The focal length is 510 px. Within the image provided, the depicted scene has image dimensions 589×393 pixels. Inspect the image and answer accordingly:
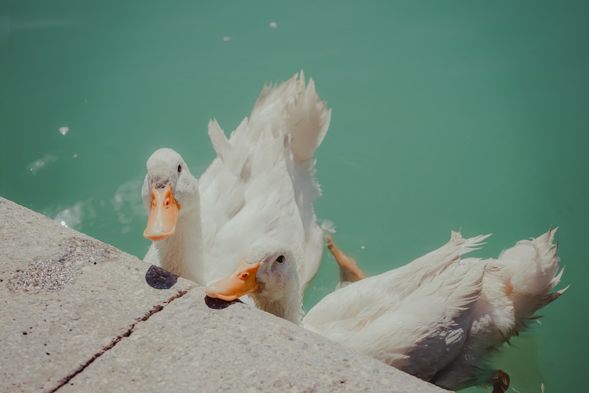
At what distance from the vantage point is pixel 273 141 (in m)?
3.76

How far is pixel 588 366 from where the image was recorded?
12.3ft

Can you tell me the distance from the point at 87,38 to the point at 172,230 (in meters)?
5.43

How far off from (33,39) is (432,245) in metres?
5.57

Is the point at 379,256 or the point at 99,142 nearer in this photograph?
the point at 379,256

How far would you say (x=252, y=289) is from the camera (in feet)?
7.77

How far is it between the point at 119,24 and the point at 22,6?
129cm

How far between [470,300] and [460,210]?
2594 mm

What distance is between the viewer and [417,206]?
512 centimetres

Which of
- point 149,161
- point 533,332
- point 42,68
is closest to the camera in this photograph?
point 149,161

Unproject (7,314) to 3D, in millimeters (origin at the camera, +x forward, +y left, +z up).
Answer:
(1688, 948, -392)

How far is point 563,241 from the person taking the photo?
477 cm

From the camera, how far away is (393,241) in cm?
477

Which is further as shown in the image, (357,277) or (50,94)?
(50,94)

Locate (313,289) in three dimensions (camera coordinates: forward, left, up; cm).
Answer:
(427, -16, -78)

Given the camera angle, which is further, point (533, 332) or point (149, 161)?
point (533, 332)

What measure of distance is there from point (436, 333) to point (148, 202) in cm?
162

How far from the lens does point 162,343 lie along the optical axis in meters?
1.64

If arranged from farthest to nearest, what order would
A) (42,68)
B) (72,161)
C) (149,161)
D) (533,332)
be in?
(42,68), (72,161), (533,332), (149,161)

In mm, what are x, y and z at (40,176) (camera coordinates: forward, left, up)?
(5113, 2547, 201)

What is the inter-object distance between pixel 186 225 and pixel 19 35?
520 centimetres

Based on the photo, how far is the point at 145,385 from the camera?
1.51 metres

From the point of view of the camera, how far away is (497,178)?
5.44 meters
